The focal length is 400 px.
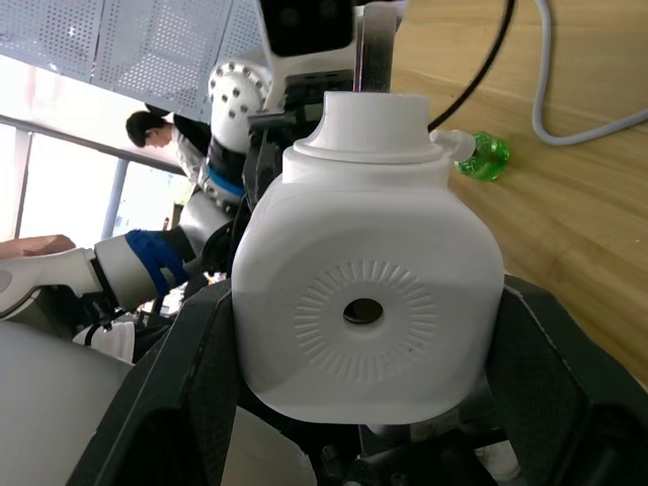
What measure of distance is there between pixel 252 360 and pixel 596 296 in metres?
0.29

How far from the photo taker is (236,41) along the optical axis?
125.0 cm

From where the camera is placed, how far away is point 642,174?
27.4cm

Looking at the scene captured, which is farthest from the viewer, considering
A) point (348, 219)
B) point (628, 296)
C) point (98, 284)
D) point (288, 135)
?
point (98, 284)

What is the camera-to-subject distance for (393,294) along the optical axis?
0.08m

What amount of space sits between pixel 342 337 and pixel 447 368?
0.96 inches

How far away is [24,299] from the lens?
0.28m

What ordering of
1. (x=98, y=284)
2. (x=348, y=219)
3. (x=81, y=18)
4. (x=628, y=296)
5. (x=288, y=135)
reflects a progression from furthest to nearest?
(x=81, y=18) → (x=98, y=284) → (x=628, y=296) → (x=288, y=135) → (x=348, y=219)

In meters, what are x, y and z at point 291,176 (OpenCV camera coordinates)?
(-0.007, -0.014, 0.083)

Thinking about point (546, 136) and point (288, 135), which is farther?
point (546, 136)

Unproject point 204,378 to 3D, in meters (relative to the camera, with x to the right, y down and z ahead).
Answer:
(-0.020, 0.022, 0.065)

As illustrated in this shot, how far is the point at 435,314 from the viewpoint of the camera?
8.1cm

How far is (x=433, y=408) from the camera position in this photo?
0.09 m

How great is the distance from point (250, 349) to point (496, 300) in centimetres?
5.3

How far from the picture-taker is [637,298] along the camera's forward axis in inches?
10.28

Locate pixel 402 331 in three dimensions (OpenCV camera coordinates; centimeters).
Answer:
(1.6, 1.8, 8.4)

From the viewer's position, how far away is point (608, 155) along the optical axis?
297 millimetres

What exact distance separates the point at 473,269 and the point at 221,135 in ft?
0.88

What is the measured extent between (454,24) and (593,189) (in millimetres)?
310

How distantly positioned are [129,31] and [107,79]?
0.16m

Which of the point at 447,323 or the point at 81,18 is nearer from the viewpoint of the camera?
the point at 447,323

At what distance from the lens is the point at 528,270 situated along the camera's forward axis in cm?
33.6

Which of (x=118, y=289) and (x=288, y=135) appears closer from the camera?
(x=288, y=135)
